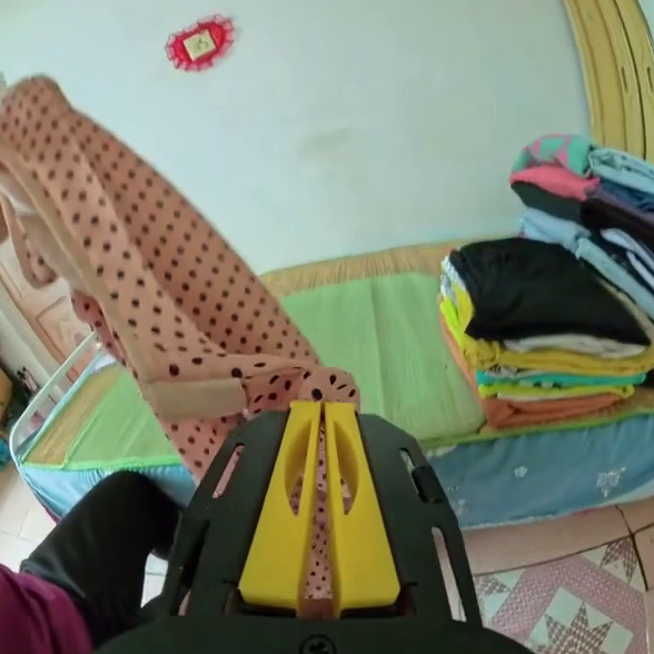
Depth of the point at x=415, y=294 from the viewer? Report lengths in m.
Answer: ~1.29 metres
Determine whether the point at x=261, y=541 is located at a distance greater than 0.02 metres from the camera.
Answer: yes
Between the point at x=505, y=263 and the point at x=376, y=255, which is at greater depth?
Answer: the point at x=376, y=255
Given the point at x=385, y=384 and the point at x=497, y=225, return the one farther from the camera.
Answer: the point at x=497, y=225
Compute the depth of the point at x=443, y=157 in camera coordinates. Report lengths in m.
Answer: ~1.50 metres
